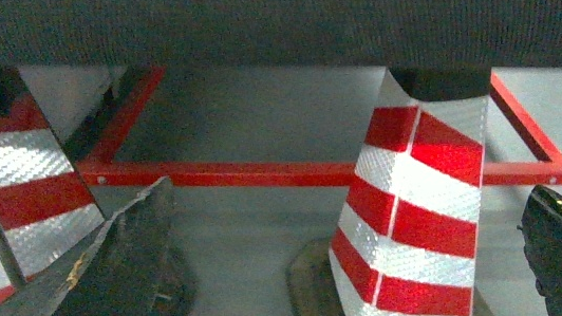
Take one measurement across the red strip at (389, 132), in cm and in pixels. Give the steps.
Actual span ~ 5.7 cm
Edge pixels: (386, 148), (395, 107)
Apparent span = sqrt((395 - 386)**2 + (148 - 107)**2) = 42 px
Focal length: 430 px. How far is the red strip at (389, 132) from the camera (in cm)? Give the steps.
Depth = focal length * actual span / apparent span = 430 * 5.7 / 42 = 58.4 cm
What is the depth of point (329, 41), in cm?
13.3
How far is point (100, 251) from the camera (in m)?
0.074
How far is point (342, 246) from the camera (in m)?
0.730
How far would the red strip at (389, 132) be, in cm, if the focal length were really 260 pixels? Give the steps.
Depth = focal length * actual span / apparent span = 260 * 5.7 / 42 = 35.3 cm
